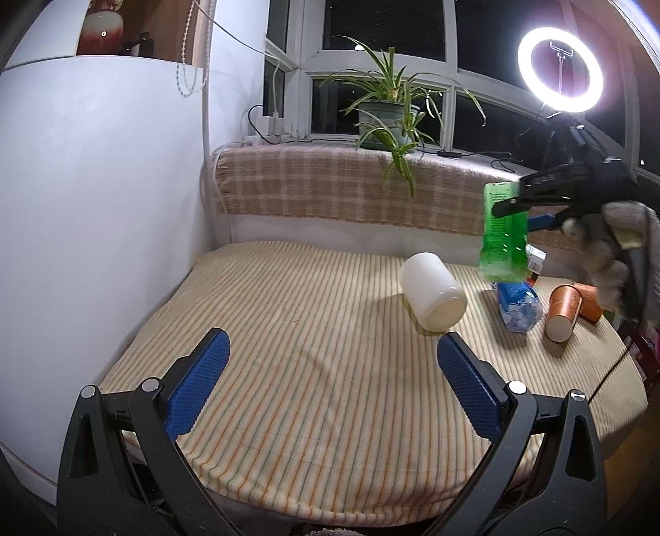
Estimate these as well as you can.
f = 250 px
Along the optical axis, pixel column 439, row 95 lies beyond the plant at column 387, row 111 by 48.6cm.
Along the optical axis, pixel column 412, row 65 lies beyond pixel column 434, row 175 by 45.8cm.
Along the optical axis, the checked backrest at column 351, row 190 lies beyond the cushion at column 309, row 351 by 18.6cm.
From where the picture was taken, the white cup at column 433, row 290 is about 29.8cm away.
